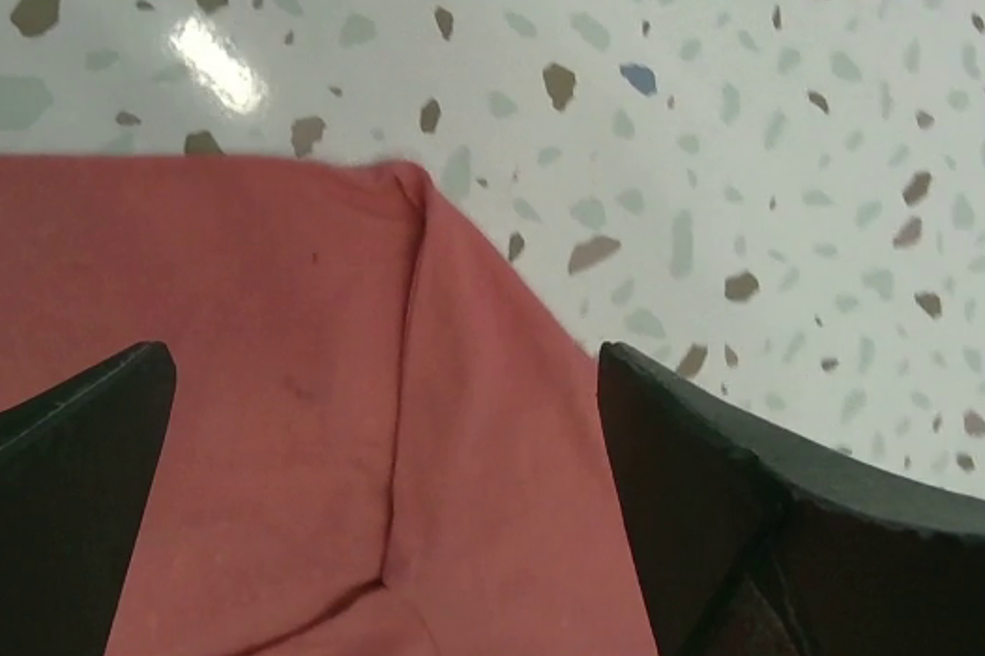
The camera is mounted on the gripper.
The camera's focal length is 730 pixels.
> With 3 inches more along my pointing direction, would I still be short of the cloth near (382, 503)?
No
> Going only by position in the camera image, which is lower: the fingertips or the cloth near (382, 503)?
The cloth near (382, 503)
